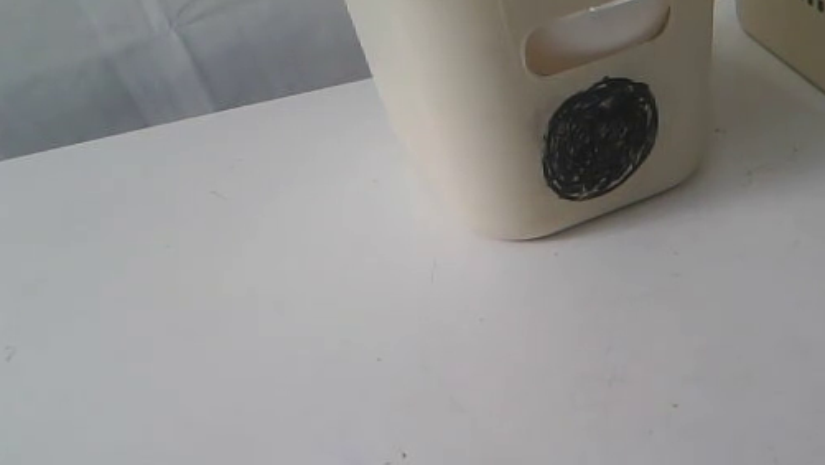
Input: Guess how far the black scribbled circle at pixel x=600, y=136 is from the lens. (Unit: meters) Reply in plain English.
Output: The estimated depth of the black scribbled circle at pixel x=600, y=136 from the camera is 0.420 m.
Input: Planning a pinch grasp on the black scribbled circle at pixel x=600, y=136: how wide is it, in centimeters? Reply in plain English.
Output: The physical width of the black scribbled circle at pixel x=600, y=136 comes out to 6.7 cm.
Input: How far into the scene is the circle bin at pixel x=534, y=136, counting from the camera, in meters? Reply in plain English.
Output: The camera sees the circle bin at pixel x=534, y=136 at a depth of 0.406 m.
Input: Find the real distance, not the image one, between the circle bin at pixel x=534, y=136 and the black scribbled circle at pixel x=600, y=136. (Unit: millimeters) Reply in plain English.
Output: The distance separating the circle bin at pixel x=534, y=136 and the black scribbled circle at pixel x=600, y=136 is roughly 37 mm.
